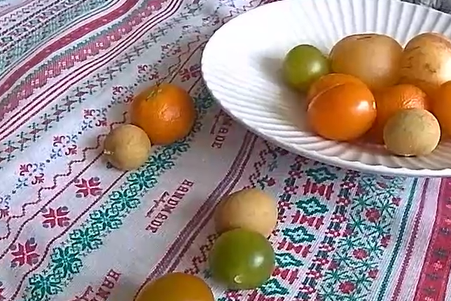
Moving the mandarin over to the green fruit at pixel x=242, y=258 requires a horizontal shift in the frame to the right.
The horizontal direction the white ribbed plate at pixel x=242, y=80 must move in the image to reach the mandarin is left.
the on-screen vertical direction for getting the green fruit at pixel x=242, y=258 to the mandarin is up
